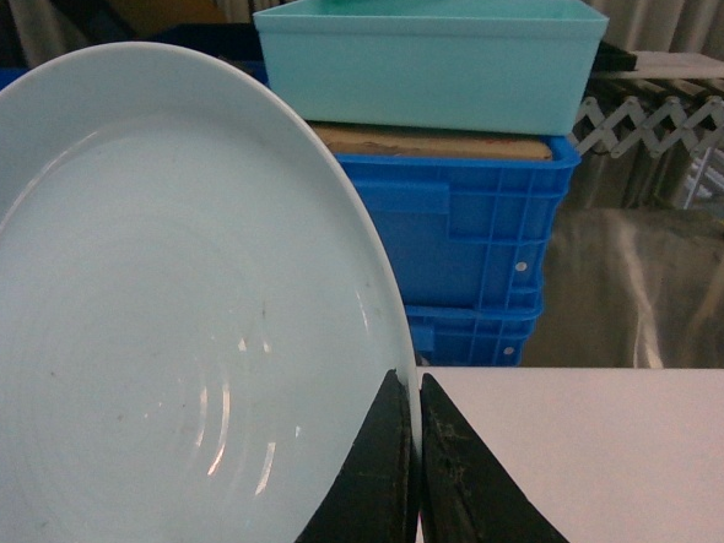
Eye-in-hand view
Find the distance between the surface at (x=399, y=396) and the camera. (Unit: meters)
around 0.086 metres
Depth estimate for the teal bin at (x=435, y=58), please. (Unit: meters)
around 0.455 metres
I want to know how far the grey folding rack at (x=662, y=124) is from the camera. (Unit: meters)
around 1.234 metres
